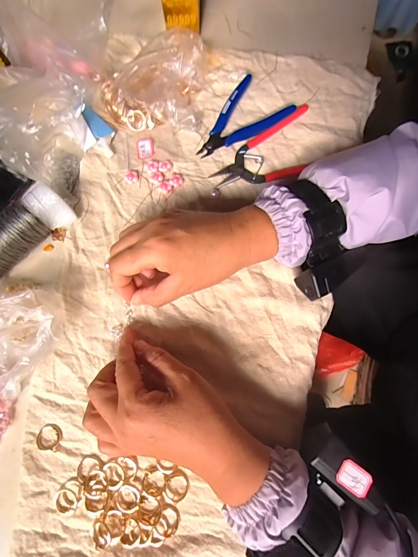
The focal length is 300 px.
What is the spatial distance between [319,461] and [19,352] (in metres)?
0.287

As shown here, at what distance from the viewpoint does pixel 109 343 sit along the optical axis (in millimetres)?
307

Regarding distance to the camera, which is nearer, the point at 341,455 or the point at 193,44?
the point at 341,455

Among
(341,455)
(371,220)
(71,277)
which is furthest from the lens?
(71,277)

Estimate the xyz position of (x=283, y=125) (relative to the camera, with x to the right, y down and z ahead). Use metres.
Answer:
(0.089, -0.181, 0.358)

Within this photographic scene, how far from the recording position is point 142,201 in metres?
0.343

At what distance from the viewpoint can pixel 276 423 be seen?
0.285m

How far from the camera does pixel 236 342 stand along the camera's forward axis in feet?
1.006

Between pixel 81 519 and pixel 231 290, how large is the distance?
0.827ft

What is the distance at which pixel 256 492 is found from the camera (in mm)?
224

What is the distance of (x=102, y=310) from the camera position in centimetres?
31.5

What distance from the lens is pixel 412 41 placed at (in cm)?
99.1

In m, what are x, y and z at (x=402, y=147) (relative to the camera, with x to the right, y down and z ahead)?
(0.182, -0.123, 0.283)

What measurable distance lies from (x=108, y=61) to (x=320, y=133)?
28.8 centimetres

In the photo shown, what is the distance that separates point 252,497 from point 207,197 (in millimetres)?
280

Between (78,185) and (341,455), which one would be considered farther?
(78,185)

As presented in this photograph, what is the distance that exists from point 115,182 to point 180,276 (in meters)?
0.160

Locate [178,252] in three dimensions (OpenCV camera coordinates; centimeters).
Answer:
(-2.5, -2.2, 25.2)

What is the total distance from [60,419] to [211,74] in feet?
1.371

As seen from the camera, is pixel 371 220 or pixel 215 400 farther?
pixel 371 220

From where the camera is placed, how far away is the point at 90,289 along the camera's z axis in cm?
32.0

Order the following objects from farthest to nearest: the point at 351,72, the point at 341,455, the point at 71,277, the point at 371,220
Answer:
the point at 351,72 → the point at 71,277 → the point at 371,220 → the point at 341,455

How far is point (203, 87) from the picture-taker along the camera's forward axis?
0.373 metres
